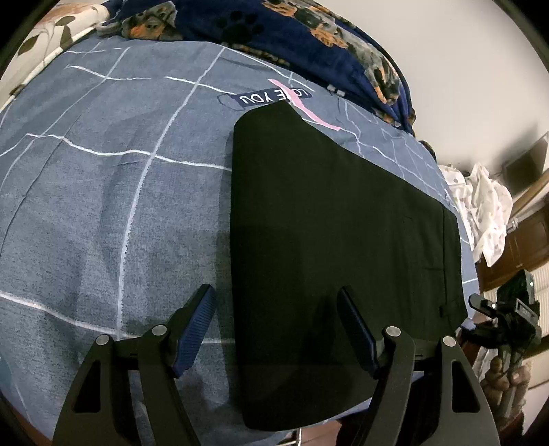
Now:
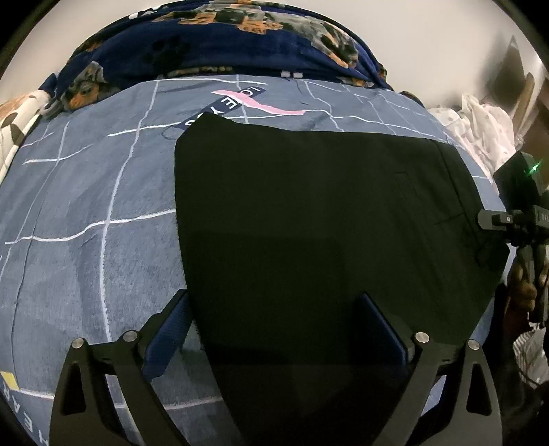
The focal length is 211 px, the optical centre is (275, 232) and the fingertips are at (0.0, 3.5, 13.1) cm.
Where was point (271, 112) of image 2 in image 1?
[311, 118]
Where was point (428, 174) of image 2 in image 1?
[427, 228]
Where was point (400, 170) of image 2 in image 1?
[408, 215]
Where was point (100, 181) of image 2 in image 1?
[149, 115]
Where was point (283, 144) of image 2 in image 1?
[333, 155]
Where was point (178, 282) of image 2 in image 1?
[208, 229]
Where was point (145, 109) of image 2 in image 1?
[204, 69]
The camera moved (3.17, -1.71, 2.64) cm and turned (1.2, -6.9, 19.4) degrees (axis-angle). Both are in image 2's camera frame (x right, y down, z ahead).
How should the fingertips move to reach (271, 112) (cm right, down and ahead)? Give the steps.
Match in image 1: (311, 118)
Lens distortion: significant, but it mostly cancels in the depth
Without the rotation = (311, 118) rotated by (-1.2, 6.9, -19.4) degrees = (297, 112)
Shift in x = 297 - 271 = 26 px
Pixels from centre = 297 - 275 = 22 px
Depth = (focal length · move right - pixels from centre · move ahead) / shift = (211 · 3.17 - 22 · 2.64) / 26 = (668.87 - 58.08) / 26 = 610.79 / 26 = 23.5 cm
Right of the camera ≈ -0.5 cm
Down from the camera ≈ -15.0 cm
Offset = (right, down, depth) - fingertips = (-0.5, -15.0, 23.5) - (0.0, 3.5, 13.1) = (-0.5, -18.5, 10.4) cm
Would closing now pinch that exact spot? no
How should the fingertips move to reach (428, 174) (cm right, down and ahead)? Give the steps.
Match in image 1: (427, 228)
Lens distortion: too large to triangulate
Depth by eye ≈ 16.8 cm
Right of the camera ≈ 15.6 cm
Down from the camera ≈ -5.9 cm
Offset = (right, down, depth) - fingertips = (15.6, -5.9, 16.8) - (0.0, 3.5, 13.1) = (15.6, -9.4, 3.7) cm
Would closing now pinch that exact spot? no
